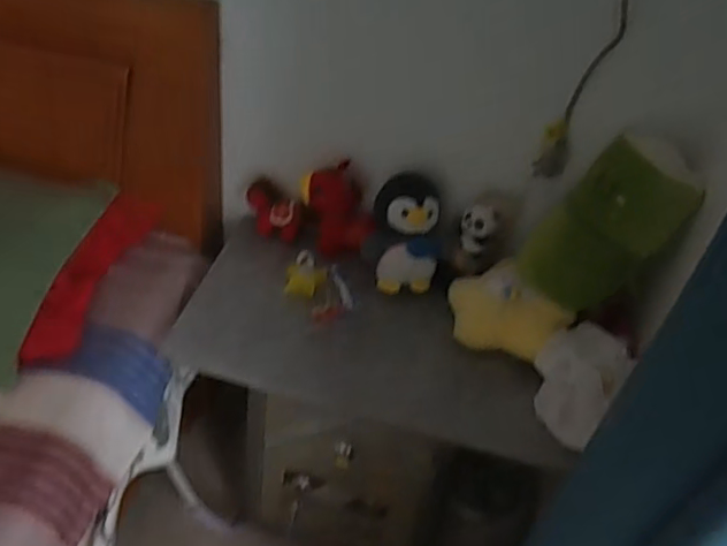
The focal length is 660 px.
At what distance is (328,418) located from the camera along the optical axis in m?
1.136

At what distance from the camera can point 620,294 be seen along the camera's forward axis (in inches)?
44.41

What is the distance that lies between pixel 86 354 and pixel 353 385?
0.457 meters

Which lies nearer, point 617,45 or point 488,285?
point 617,45

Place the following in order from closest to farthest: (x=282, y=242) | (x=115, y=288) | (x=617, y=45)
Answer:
(x=617, y=45) → (x=115, y=288) → (x=282, y=242)

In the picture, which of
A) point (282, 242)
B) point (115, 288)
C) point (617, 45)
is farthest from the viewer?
point (282, 242)

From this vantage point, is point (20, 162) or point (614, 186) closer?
point (614, 186)

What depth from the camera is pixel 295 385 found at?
112.5 cm

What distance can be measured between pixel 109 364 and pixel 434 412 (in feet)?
1.826

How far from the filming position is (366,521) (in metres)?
1.281

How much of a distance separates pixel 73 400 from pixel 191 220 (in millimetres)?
439

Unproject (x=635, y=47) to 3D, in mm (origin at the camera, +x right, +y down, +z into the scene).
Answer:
(422, -350, 1047)

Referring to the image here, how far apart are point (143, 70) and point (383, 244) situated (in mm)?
544

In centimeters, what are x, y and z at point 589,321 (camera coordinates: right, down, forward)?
(39.5, 8.6, 117.6)

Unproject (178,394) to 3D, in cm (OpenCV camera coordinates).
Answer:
(-34.5, 22.7, 120.4)

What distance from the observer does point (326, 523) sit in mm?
1305

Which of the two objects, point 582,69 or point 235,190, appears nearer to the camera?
point 582,69

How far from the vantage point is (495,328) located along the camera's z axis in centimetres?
115.8

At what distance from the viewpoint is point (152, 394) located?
1106 millimetres

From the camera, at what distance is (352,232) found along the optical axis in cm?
126.6

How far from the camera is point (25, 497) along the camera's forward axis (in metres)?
0.897

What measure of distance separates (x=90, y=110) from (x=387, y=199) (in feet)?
1.884

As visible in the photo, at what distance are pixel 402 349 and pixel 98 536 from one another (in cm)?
59.3
